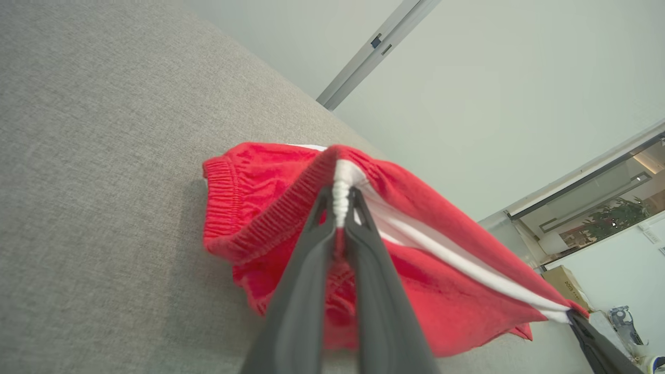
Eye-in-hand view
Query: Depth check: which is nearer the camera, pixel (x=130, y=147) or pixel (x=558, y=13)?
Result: Pixel (x=130, y=147).
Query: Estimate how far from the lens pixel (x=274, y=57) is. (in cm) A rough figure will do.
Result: 69 cm.
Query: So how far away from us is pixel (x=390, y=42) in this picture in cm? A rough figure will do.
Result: 69 cm.
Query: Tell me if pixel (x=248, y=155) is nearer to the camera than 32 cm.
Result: Yes.
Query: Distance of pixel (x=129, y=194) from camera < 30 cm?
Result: Yes.
